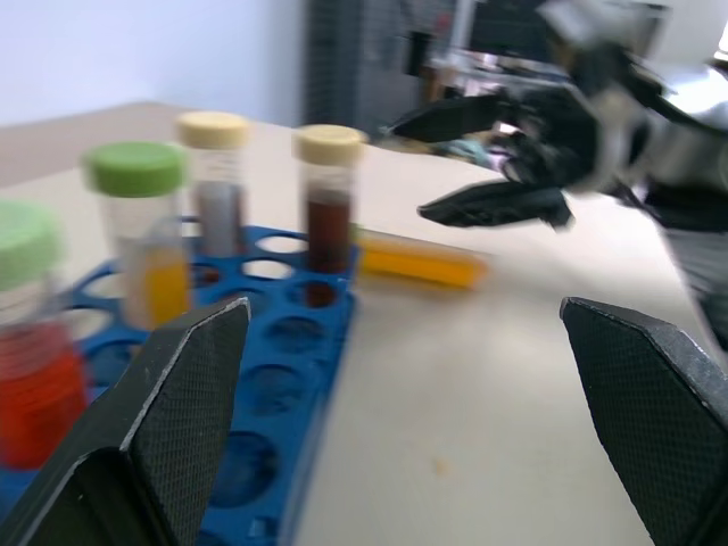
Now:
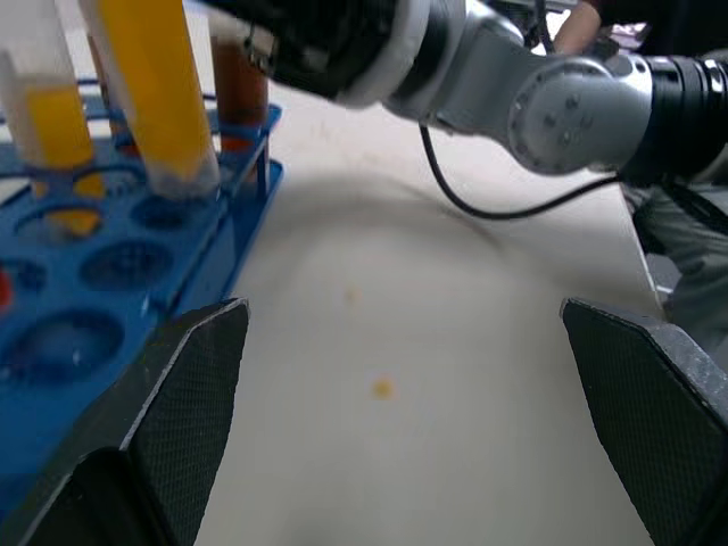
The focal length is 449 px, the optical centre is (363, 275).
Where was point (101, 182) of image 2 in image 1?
hidden
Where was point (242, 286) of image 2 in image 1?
[328, 450]
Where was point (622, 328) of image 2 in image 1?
on the gripper
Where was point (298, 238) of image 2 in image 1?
[379, 388]
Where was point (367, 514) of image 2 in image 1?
out of view
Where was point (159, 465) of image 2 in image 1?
on the gripper
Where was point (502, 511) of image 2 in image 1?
out of view
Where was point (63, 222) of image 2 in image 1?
hidden
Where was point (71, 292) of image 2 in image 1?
hidden
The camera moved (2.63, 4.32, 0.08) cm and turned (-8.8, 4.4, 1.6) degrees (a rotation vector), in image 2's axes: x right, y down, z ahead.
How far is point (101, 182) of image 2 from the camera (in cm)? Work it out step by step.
Match in image 1: hidden, so can't triangulate
Depth ≈ 18.8 cm
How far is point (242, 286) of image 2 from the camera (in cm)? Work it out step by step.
Match in image 1: (328, 450)
Lens distortion: small
With the camera's turn undone = (328, 450) rotated by (8.8, -4.4, -1.6) degrees = (299, 377)
Disparity in y = 377 - 286 = 91 px
Pixels from centre = 377 - 275 = 102 px
Depth = (focal length * move down - pixels from centre * move ahead) / disparity = (449 * 4.32 - 102 * 0.08) / 91 = (1939.68 - 8.16) / 91 = 1931.52 / 91 = 21.2 cm
